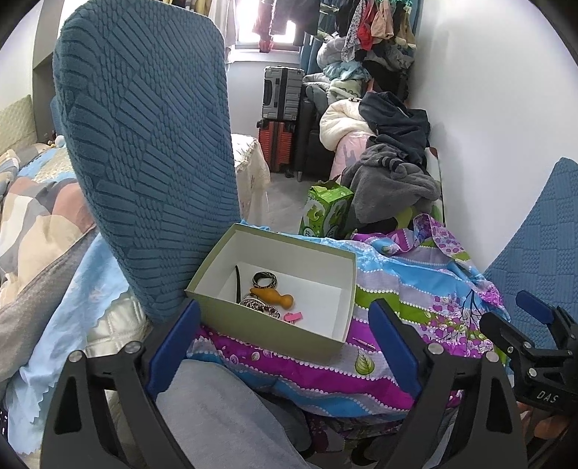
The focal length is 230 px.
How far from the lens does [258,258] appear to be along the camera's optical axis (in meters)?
0.479

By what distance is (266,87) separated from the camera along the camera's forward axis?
1.318 m

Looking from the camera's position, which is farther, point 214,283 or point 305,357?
point 214,283

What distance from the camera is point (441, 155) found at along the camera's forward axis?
90.1cm

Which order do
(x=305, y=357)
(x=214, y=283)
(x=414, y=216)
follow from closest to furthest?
(x=305, y=357), (x=214, y=283), (x=414, y=216)

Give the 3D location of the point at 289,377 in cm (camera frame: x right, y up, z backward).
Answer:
(0.2, -23.4, -32.1)

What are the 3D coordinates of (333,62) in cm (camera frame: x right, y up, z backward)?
(32.7, 122.7, -126.0)

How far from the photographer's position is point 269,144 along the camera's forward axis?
5.288 feet

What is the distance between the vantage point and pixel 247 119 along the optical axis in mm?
2062

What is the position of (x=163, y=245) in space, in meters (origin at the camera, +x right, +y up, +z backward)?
(-0.166, -0.014, -0.269)

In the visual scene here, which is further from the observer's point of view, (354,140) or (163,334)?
(354,140)

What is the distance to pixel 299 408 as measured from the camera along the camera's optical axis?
37.3 centimetres

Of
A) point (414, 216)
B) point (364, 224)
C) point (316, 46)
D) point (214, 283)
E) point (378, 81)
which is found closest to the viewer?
point (214, 283)

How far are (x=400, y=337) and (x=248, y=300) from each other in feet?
1.228

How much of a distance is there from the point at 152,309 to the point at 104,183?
0.590 feet

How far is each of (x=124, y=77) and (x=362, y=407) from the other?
0.587m

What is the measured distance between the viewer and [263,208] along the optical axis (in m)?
0.977

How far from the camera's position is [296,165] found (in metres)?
1.641

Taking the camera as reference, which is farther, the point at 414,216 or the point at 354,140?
the point at 354,140

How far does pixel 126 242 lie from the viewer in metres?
0.194

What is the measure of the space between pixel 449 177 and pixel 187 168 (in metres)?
1.058

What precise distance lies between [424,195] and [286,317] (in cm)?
63.8

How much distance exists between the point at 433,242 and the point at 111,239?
2.838ft
